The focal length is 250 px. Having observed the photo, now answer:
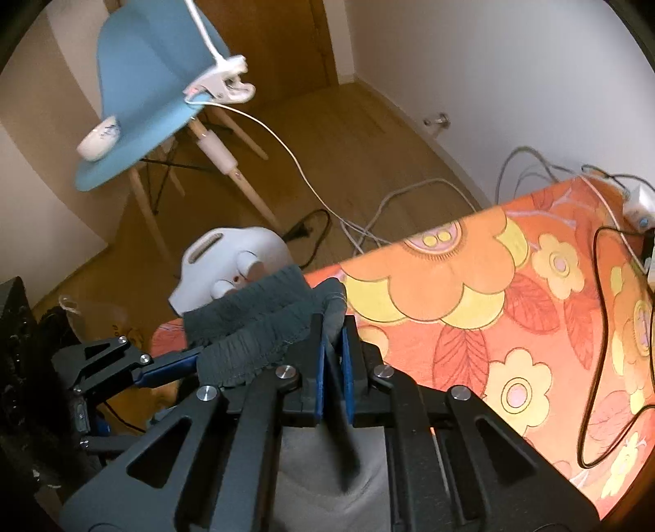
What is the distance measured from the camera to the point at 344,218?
1.936ft

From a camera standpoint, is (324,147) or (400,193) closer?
(400,193)

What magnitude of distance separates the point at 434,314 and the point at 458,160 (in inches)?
22.04

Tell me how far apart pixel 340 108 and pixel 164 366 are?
1.016 meters

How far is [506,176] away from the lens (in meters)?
0.419

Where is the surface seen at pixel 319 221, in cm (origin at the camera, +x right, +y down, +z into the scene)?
(-3.1, -10.1, 60.1)

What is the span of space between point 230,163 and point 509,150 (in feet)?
1.977

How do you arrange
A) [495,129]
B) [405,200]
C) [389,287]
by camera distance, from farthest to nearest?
[405,200] → [495,129] → [389,287]

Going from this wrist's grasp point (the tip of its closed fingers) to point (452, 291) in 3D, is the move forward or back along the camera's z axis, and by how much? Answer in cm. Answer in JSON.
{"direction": "forward", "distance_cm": 3.5}

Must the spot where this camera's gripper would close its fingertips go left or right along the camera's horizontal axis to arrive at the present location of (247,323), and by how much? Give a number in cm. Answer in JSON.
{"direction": "left", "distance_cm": 5.2}

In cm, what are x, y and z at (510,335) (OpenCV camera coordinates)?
(12.3, 4.9, 14.0)

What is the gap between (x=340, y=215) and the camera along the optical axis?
1.960ft

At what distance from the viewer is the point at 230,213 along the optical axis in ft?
2.364

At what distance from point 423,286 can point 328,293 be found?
0.068 metres

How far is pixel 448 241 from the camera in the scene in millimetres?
183

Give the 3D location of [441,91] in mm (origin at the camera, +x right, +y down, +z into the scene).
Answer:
(267, -420, 475)

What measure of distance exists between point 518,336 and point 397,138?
0.714m

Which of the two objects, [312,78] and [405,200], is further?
[312,78]

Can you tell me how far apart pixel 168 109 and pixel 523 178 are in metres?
0.673

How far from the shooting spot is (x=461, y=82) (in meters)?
0.396

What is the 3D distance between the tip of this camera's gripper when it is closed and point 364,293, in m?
0.052

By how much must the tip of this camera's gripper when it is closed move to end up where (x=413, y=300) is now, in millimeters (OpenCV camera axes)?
(54, -11, 38)

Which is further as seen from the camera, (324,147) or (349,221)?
(324,147)

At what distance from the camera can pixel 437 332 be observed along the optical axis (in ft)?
0.503

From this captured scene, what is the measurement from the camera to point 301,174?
706mm

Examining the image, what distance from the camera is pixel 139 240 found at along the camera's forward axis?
0.782 meters

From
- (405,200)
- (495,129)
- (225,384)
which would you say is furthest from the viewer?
(405,200)
